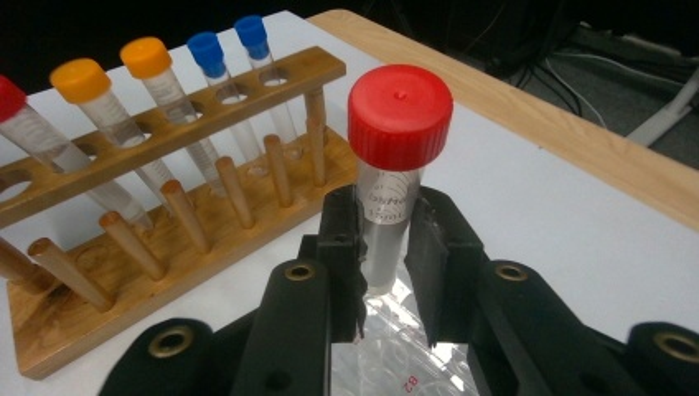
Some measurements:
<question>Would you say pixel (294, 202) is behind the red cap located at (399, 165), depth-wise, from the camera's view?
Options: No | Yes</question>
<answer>Yes</answer>
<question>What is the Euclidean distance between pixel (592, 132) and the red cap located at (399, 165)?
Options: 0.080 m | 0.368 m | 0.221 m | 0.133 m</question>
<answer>0.368 m</answer>
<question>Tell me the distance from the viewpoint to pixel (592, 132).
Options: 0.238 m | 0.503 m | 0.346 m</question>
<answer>0.346 m</answer>
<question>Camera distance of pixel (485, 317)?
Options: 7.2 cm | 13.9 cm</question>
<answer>7.2 cm</answer>
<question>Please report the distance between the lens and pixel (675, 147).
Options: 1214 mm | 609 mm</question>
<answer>1214 mm</answer>
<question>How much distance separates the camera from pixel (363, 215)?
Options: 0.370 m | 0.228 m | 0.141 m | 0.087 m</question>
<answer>0.087 m</answer>
